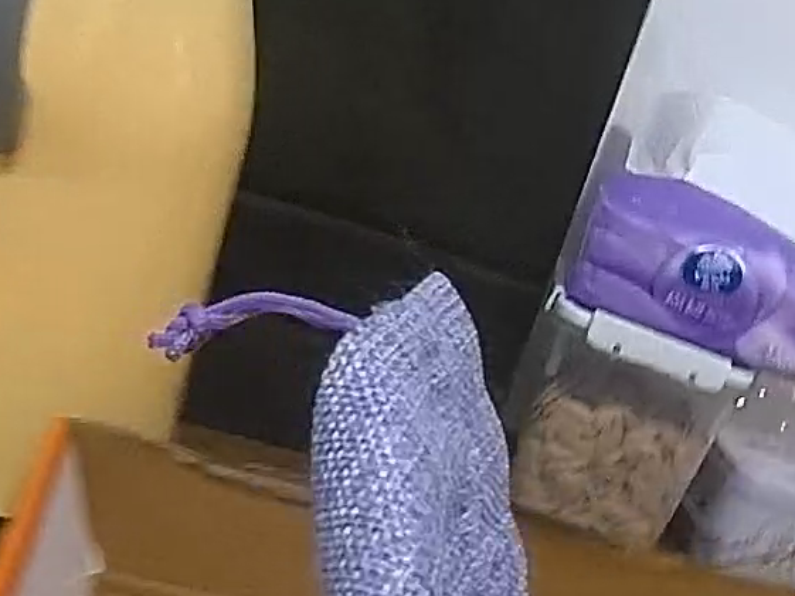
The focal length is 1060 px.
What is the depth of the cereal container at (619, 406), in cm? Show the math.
Physical span ≈ 11.0 cm
Edges: (514, 390), (699, 462)
Span in pixels = √((699 − 514)² + (462 − 390)²) = 199 px
Distance = focal length × physical span / span in pixels = 1060 × 11.0 / 199 = 58.6 cm
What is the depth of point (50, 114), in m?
0.353
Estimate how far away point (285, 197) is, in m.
0.528
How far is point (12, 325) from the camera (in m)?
0.392
